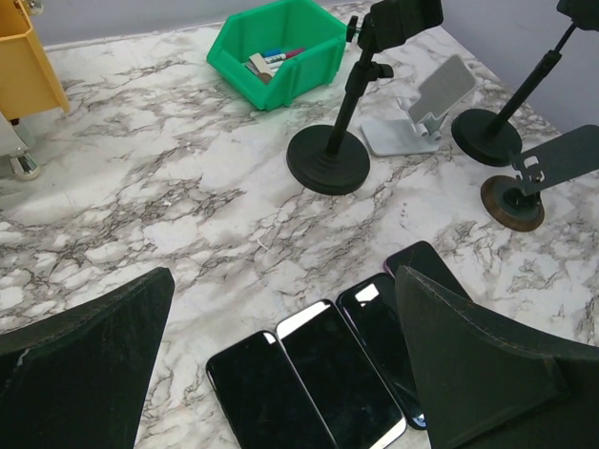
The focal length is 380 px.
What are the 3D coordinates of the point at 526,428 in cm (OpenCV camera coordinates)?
(4.1, 3.7, 6.6)

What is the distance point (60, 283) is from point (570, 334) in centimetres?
56.5

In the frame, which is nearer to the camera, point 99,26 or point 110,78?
point 110,78

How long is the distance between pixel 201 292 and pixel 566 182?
568 mm

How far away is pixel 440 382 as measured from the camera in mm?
102

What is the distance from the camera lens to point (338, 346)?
36.9 centimetres

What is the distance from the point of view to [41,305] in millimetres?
347

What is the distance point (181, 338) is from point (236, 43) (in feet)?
1.36

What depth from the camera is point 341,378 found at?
1.160ft

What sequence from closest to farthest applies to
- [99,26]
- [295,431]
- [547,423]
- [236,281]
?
[547,423] < [295,431] < [236,281] < [99,26]

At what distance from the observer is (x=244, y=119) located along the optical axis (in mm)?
521

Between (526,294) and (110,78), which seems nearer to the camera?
(526,294)

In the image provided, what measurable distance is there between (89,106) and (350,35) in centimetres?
34.6

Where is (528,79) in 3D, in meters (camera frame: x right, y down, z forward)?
(0.310, -0.196, 0.500)

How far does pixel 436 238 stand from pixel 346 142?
173 mm

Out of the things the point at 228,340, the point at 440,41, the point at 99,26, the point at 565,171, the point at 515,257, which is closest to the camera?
the point at 228,340

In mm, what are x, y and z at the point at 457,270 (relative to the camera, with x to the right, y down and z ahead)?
(193, 56, 454)

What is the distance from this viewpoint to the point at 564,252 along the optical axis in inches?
19.71

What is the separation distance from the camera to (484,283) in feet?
1.48

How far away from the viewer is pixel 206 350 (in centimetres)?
35.4

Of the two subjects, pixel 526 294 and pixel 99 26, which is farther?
pixel 99 26

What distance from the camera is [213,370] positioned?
0.34m

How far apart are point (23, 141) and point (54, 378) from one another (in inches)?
14.45
